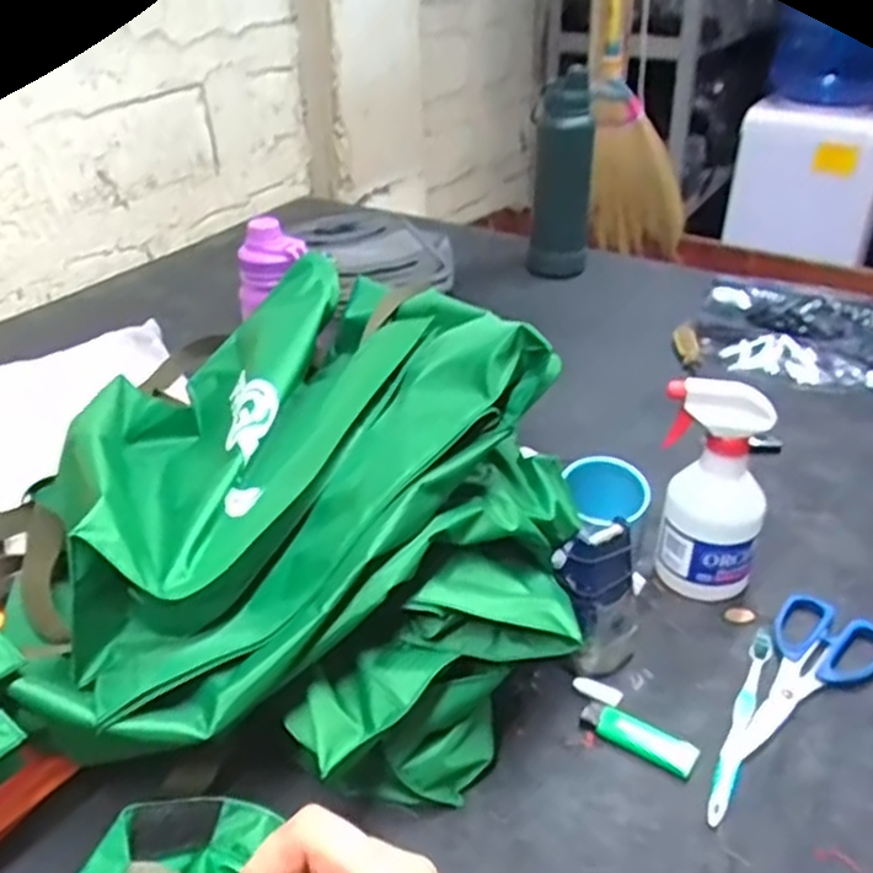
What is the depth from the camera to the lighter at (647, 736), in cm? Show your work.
Opposite edges: (583, 709), (694, 765)
Physical size across the line of sight: about 8.7 cm
Size in the image = sqrt((694 - 583)^2 + (765 - 709)^2) = 124 px
Focal length: about 810 px
Depth = focal length * physical size / size in the image = 810 * 8.7 / 124 = 56.8 cm
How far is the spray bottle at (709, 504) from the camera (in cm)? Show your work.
Opposite edges: (721, 378), (706, 601)
Physical size across the line of sight: about 18.2 cm
Size in the image = sqrt((721 - 706)^2 + (601 - 378)^2) = 224 px
Depth = focal length * physical size / size in the image = 810 * 18.2 / 224 = 65.8 cm
